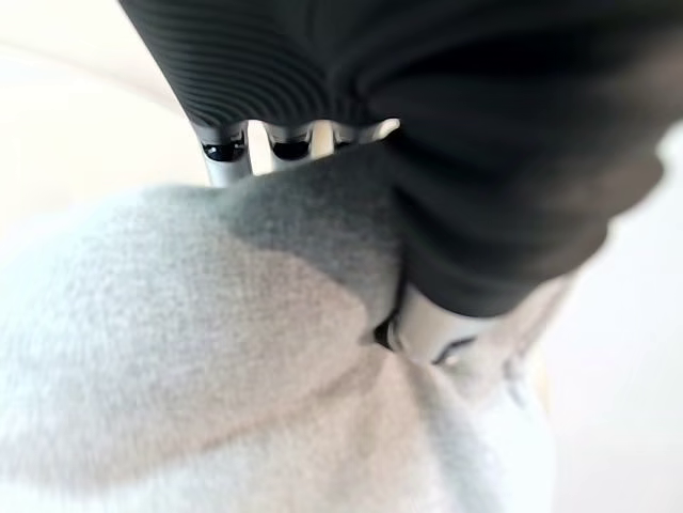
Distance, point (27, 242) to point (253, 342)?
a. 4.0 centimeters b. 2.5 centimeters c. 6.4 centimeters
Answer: c.
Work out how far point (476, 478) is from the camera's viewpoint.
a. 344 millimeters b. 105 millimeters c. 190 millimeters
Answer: b.
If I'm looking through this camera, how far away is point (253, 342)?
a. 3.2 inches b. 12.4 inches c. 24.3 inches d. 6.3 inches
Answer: a.
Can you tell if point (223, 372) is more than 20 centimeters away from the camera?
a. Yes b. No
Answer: b.
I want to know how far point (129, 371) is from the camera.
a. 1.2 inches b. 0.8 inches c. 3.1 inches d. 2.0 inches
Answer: c.
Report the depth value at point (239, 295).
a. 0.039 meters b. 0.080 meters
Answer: b.
